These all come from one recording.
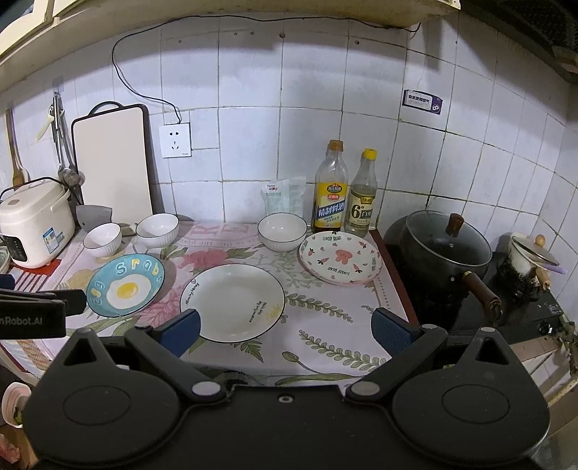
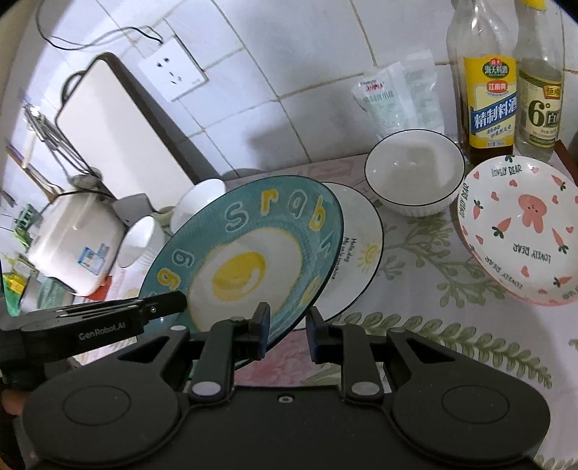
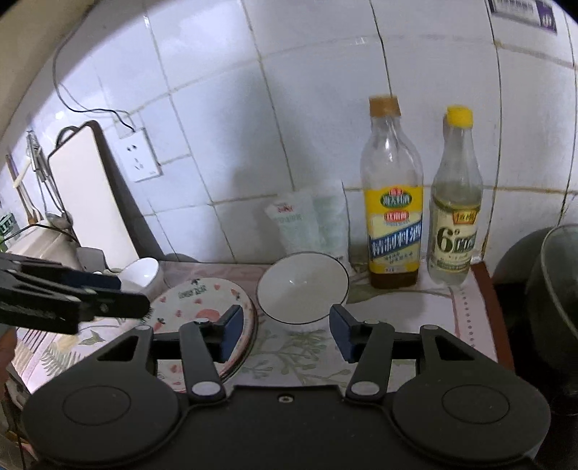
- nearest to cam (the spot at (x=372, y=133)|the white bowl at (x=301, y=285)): the spot at (x=372, y=133)
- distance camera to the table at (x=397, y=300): 35.2 centimeters
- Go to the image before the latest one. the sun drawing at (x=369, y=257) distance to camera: 27.2 centimeters
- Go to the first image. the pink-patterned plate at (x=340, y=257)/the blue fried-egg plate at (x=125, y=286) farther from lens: the pink-patterned plate
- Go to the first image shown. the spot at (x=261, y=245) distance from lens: 69.8 centimeters
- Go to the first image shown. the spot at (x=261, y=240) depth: 70.9 centimeters
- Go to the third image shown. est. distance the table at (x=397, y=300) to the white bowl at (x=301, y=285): 14.0 centimeters
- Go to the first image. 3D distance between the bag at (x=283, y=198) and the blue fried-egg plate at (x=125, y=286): 45.7 centimeters
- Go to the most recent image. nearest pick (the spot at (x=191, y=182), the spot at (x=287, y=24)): the spot at (x=287, y=24)
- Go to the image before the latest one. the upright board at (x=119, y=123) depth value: 38.0 centimeters
